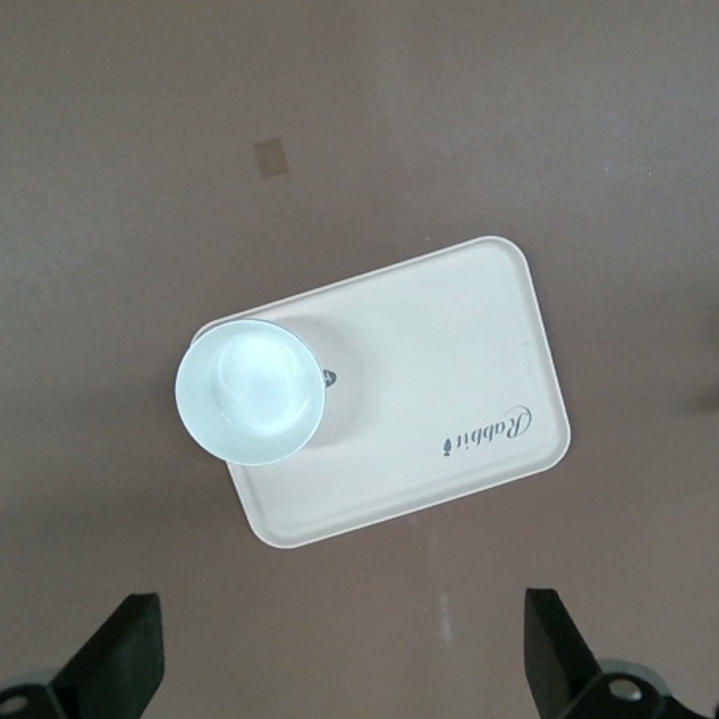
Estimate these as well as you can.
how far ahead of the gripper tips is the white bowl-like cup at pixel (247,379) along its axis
~14.4 inches
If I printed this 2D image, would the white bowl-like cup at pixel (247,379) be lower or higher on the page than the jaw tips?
Higher
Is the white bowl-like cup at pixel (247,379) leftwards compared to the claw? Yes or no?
Yes
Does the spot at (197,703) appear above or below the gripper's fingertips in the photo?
Below
